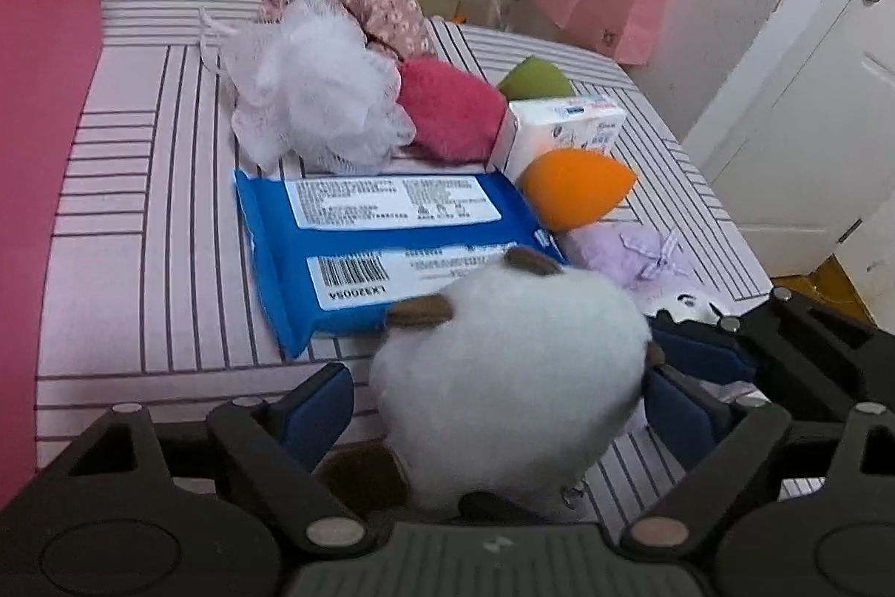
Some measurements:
the green sponge located at <534, 78> compared to the blue wipes pack, nearer - the blue wipes pack
object width the orange sponge located at <571, 186> - 0.046 m
the pink pompom located at <456, 112> to the blue wipes pack located at <341, 249> dist - 0.096 m
the green sponge located at <534, 78> → the orange sponge located at <571, 186> length - 0.085 m
